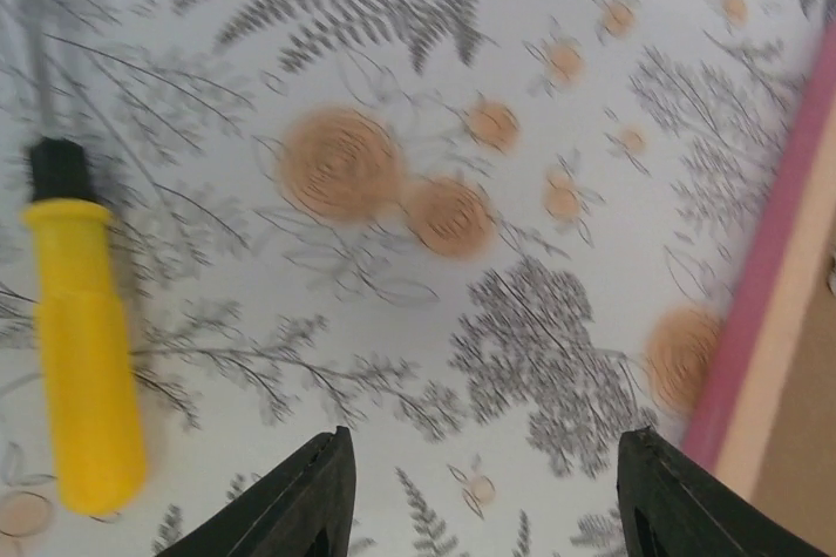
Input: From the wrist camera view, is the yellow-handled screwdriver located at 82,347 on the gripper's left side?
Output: yes
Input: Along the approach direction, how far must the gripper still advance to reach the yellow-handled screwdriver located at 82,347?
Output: around 3.6 centimetres
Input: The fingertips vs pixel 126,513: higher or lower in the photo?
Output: higher
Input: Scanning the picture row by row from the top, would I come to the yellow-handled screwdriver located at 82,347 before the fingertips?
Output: yes
